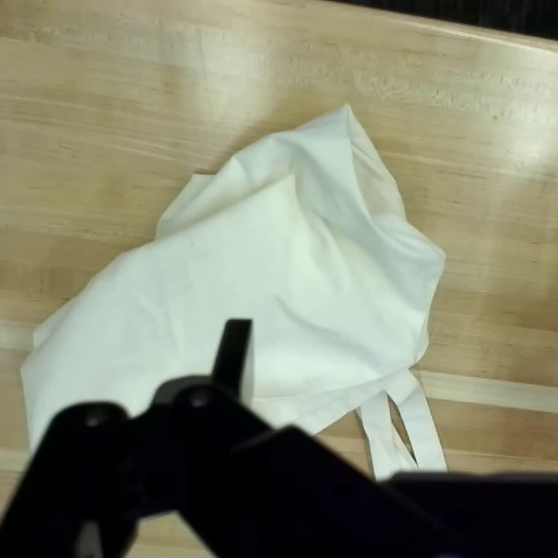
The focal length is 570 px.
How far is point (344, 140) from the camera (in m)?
0.342
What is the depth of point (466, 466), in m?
0.518
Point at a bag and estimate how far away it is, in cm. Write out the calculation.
Position in the image: (276, 287)
Edges: (79, 293), (436, 290)
Apparent span = sqrt((436 - 79)^2 + (293 - 290)^2) = 357 px
Physical span: about 22.7 cm
Depth = focal length * physical span / apparent span = 570 * 22.7 / 357 = 36.2 cm
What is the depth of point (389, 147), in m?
0.399
